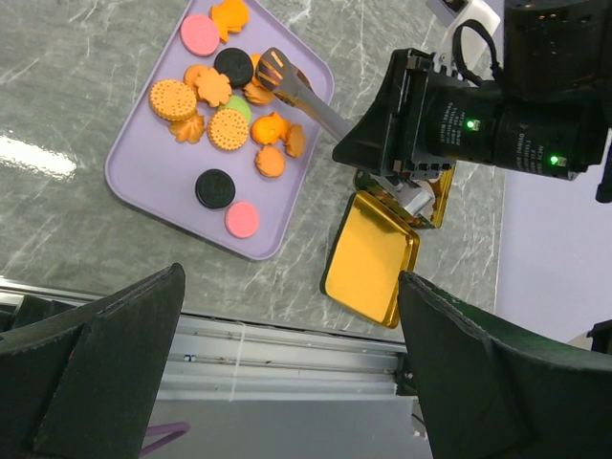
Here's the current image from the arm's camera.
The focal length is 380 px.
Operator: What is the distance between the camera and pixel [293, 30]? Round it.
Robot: It's about 53 cm away.
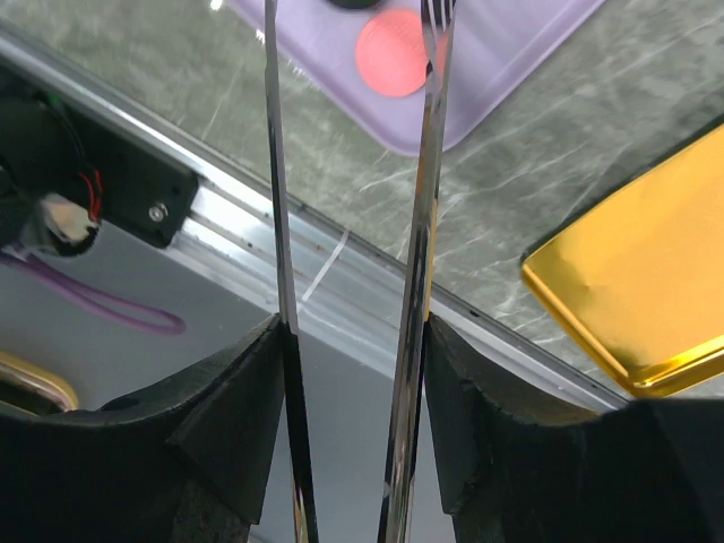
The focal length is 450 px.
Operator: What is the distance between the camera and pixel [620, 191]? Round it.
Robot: It's about 26 cm away.
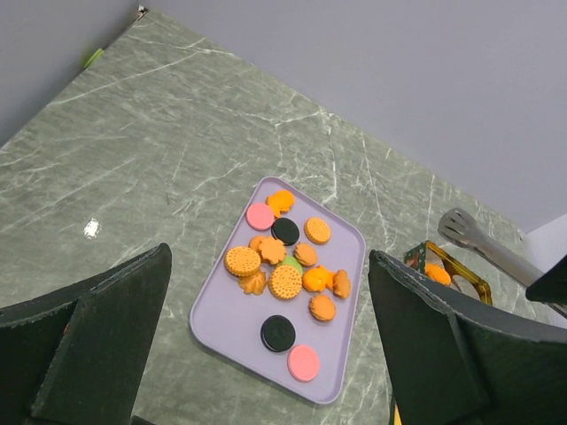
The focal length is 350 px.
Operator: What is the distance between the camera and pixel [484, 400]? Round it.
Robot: It's about 7 cm away.
